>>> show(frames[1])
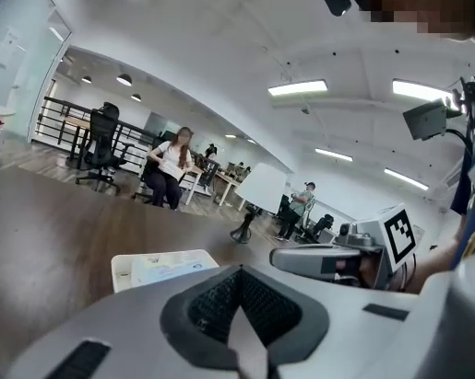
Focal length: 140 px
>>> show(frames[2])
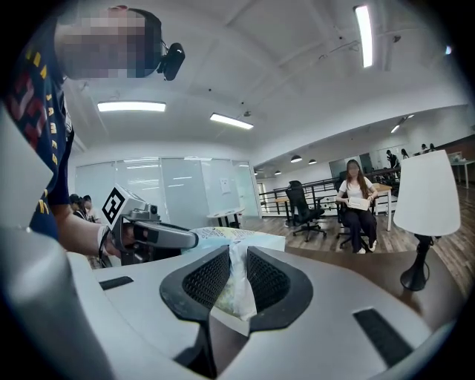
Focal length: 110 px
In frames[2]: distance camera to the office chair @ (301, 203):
6.0 feet
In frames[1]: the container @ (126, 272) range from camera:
0.6 feet
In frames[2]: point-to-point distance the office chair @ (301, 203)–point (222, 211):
6.3 feet
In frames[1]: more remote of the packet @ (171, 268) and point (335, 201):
Point (335, 201)
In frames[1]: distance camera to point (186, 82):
8.7 feet
